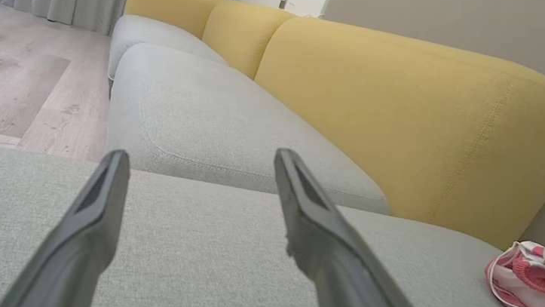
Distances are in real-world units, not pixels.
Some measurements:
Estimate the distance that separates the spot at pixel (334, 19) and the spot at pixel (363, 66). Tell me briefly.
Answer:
It comes to 863 millimeters.
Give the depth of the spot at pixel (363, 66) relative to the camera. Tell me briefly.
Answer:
Somewhere near 1088 millimeters.
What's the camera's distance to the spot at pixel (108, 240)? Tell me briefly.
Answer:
The camera is 82 millimeters from the spot at pixel (108, 240).
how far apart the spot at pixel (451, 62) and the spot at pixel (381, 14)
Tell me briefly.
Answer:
I get 763 millimeters.
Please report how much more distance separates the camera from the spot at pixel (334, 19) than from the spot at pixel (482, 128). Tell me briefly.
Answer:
That's about 1057 millimeters.
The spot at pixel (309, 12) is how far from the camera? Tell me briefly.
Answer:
Somewhere near 2032 millimeters.
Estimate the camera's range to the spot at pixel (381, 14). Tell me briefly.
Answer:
The spot at pixel (381, 14) sits about 1561 millimeters away.
